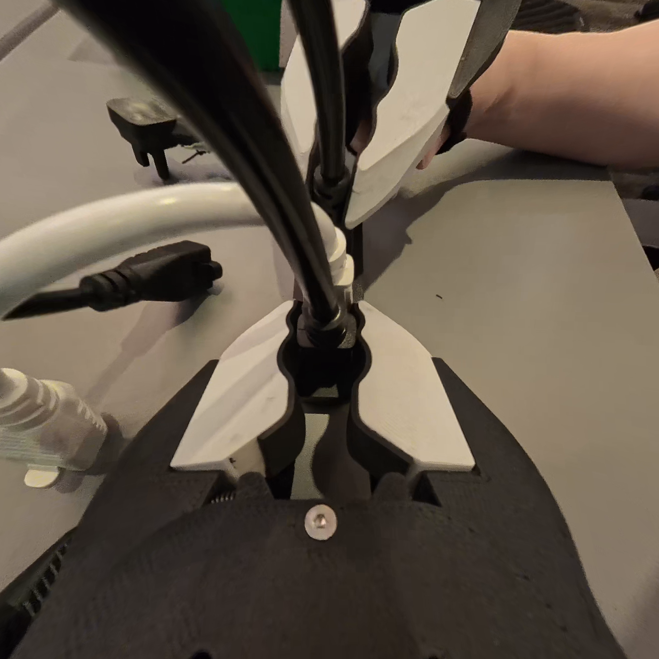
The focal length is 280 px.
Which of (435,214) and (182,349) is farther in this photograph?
(435,214)

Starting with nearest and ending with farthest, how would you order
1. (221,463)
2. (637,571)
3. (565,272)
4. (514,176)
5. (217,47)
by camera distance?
(217,47) < (221,463) < (637,571) < (565,272) < (514,176)

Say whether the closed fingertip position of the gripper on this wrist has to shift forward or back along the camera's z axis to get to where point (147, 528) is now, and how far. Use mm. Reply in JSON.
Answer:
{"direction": "back", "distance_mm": 92}

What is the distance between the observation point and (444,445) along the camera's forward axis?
0.067 meters

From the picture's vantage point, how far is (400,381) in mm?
86

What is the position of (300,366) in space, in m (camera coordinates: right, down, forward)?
(-0.012, 0.015, 0.114)

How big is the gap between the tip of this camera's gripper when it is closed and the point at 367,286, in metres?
0.053

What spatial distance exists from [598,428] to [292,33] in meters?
0.260

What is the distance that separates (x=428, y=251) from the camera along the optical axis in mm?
200

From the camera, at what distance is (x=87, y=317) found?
0.167 metres

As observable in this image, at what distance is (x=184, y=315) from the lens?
0.170 m

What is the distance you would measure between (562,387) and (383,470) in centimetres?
15.4

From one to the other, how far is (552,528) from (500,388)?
0.402 ft

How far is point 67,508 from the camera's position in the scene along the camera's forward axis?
12.8 centimetres

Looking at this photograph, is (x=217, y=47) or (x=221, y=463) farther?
(x=221, y=463)

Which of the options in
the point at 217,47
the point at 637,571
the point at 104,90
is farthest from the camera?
the point at 104,90

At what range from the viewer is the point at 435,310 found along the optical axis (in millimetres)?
180

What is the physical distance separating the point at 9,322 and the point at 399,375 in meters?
0.224

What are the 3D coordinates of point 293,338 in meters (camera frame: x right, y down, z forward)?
(-0.014, 0.004, 0.105)

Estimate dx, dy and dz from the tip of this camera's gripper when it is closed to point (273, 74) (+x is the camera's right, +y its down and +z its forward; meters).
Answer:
(-0.058, -0.253, 0.140)

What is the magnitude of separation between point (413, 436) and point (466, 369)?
11.3cm

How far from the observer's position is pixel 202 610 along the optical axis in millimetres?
40

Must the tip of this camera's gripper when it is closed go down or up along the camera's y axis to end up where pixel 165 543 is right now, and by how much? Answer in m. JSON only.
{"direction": "down", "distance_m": 0.045}

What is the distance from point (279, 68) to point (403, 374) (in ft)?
1.157

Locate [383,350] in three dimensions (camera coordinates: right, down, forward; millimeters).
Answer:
(19, 8, 98)

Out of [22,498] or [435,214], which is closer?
[22,498]

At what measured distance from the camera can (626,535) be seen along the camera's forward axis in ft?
0.438
